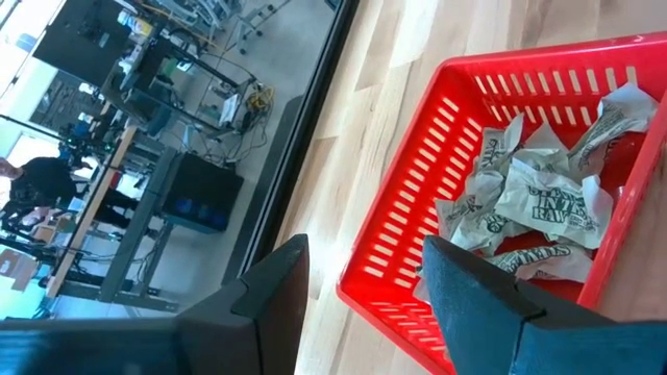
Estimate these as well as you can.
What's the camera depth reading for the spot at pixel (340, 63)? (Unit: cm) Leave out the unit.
42
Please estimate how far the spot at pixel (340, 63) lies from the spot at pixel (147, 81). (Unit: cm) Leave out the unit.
309
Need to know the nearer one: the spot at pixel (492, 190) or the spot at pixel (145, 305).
spot at pixel (492, 190)
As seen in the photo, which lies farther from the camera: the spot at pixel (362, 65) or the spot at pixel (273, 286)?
spot at pixel (362, 65)
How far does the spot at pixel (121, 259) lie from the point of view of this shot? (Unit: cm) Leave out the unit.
249
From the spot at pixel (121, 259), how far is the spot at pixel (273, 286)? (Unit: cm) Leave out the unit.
294
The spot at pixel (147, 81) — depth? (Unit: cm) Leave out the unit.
291
